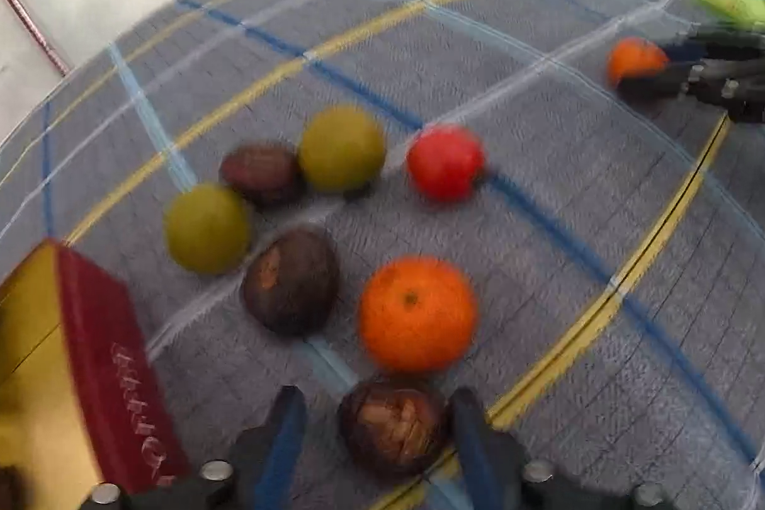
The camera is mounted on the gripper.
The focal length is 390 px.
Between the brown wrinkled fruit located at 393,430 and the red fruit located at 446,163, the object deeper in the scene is the red fruit.
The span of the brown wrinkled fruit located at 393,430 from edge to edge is 34mm.
